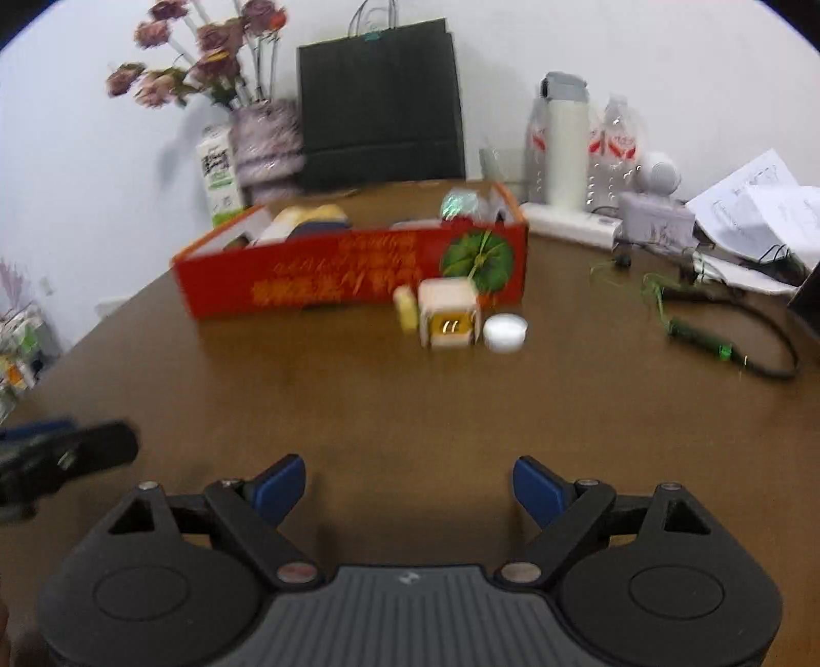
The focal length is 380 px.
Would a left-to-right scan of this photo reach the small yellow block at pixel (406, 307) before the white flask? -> yes
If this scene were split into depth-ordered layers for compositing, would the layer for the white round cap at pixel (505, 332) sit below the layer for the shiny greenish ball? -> no
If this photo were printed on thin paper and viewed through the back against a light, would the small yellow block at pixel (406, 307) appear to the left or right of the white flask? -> right
